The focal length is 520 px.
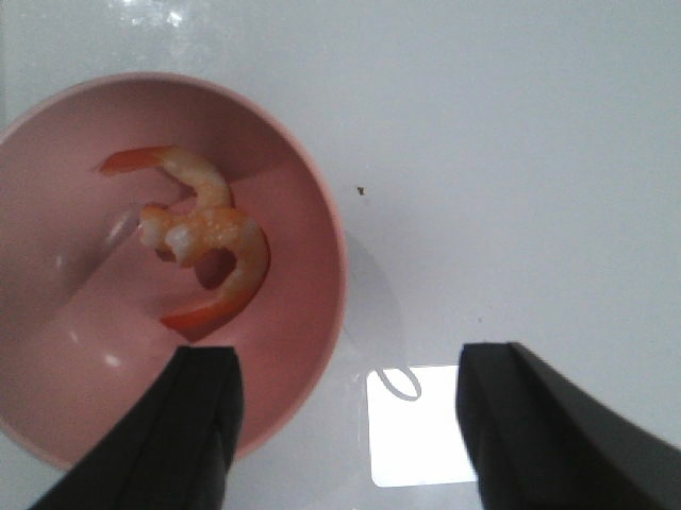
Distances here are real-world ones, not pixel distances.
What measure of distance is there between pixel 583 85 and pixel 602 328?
11.4cm

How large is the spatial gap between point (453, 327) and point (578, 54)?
0.465 ft

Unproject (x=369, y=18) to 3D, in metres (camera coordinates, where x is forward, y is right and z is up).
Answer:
(0.248, 0.015, 0.106)

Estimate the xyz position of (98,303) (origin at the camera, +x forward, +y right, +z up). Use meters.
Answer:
(0.225, -0.102, -0.026)

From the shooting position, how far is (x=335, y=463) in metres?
0.235

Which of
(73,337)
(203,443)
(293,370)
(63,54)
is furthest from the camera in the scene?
(63,54)

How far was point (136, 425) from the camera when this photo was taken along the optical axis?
86 millimetres

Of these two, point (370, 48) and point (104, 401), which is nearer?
point (104, 401)

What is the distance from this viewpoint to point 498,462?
0.282 feet

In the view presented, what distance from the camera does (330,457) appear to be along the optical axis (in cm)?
23.5

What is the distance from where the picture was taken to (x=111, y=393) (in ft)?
0.686

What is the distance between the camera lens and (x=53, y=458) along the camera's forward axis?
0.174 metres

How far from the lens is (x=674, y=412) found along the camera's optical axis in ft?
0.789

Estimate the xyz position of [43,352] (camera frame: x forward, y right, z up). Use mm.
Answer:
(202, -112, -42)

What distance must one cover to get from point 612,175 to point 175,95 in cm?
19.7

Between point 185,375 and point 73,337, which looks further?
point 73,337

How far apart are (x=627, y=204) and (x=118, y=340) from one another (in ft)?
0.776

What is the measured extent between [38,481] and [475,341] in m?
0.203

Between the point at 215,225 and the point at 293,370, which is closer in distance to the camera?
the point at 293,370

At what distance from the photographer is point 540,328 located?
24.1cm

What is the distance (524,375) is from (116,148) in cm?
18.0

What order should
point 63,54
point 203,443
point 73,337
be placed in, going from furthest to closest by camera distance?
point 63,54, point 73,337, point 203,443

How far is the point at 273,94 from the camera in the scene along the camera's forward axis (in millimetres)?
243
